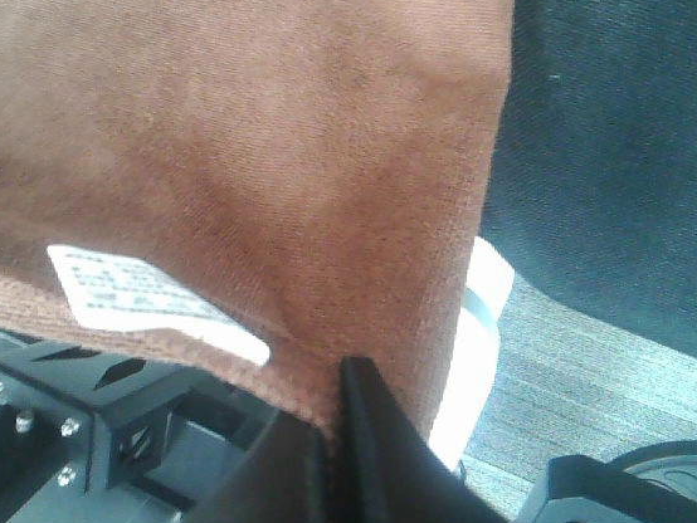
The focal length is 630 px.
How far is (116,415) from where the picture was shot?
13.69 inches

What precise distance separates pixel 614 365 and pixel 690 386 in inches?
4.94

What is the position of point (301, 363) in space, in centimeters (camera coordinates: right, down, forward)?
(-0.9, 1.8, 11.4)

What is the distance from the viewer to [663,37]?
0.225 m

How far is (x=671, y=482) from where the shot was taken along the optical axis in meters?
1.124

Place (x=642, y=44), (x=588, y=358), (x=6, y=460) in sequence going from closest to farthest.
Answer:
1. (x=642, y=44)
2. (x=6, y=460)
3. (x=588, y=358)

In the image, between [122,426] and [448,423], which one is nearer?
[122,426]

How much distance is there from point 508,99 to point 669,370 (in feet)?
3.346

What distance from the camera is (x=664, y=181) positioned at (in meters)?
0.246

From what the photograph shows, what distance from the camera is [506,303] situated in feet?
3.711

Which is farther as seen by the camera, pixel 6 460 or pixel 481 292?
pixel 481 292

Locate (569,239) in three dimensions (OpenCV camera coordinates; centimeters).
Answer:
(9.2, -0.9, 26.7)

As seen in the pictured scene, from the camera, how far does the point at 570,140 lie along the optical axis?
0.249 metres

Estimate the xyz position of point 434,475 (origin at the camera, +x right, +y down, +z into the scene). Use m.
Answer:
(0.011, 0.027, 0.080)

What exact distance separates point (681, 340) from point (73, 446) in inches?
12.06

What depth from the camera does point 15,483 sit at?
0.317 meters

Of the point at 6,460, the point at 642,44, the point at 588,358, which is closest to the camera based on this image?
the point at 642,44

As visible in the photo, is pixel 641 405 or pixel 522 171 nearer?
pixel 522 171

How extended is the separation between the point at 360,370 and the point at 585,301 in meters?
0.193

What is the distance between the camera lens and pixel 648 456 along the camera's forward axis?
1.141 meters

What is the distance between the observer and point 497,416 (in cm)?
124.0

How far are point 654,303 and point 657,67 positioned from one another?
97 millimetres

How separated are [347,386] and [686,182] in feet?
0.645
